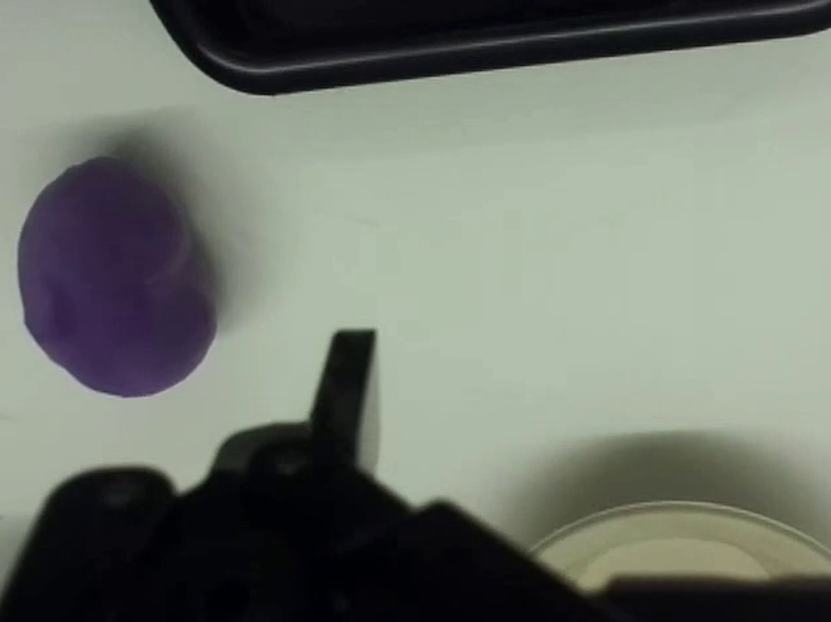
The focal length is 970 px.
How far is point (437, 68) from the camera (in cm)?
32.1
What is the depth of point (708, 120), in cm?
33.6
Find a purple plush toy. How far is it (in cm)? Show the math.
Position in the image: (119, 316)
Edge pixels: (69, 169), (150, 394)
Apparent size = √((150 - 69)² + (394 - 169)²) = 239 px
Real size ≈ 8.6 cm
Depth = focal length × real size / apparent size = 970 × 8.6 / 239 = 34.9 cm
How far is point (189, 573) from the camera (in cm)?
11.1
